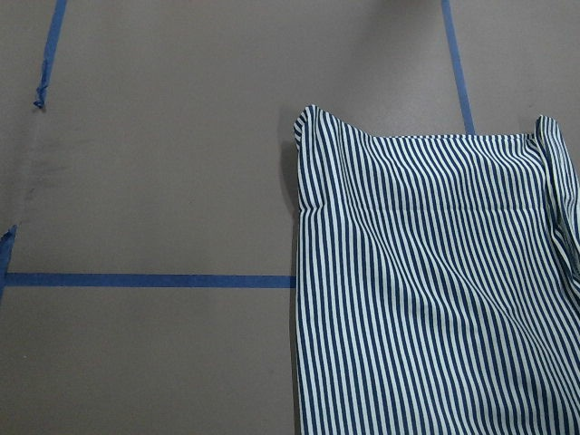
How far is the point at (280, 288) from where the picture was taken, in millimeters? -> 336 millimeters
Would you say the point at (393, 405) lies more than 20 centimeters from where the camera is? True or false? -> true
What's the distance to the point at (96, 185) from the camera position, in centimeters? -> 34.6 centimeters
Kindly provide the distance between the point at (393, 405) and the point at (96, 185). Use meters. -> 0.290 meters
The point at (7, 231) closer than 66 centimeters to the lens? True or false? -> true
